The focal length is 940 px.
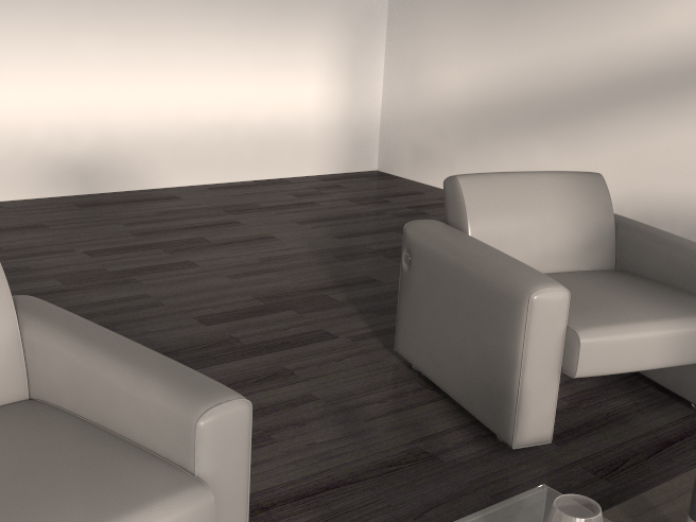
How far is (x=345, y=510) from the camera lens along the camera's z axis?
2466 mm

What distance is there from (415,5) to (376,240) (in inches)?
90.3

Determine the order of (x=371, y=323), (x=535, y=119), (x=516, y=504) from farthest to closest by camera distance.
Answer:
1. (x=535, y=119)
2. (x=371, y=323)
3. (x=516, y=504)

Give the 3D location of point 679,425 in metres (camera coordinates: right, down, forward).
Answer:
(1.10, 0.55, 3.08)

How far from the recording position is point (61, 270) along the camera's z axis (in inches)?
170

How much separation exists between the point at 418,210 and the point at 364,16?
5.60 ft

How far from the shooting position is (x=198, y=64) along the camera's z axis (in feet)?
20.0

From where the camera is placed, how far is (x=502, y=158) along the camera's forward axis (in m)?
6.21

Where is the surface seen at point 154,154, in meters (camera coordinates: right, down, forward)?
(-1.24, -0.68, 6.06)

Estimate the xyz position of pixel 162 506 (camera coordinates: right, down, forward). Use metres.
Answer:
(-0.33, 0.43, 1.68)

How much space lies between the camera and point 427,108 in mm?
6720

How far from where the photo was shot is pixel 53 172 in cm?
568

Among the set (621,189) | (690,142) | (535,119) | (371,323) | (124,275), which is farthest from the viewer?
(535,119)

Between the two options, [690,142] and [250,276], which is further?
[690,142]

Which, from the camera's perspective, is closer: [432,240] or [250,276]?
[432,240]

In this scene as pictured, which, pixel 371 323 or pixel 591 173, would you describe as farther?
pixel 371 323

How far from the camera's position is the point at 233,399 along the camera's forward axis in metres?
1.84

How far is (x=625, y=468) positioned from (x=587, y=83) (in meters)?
3.34

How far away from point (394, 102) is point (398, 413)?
4.28 metres

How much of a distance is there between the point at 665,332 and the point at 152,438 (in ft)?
5.36

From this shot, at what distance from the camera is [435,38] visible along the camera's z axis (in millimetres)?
6563

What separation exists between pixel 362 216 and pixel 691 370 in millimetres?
2827

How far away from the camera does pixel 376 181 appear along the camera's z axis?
6.79m
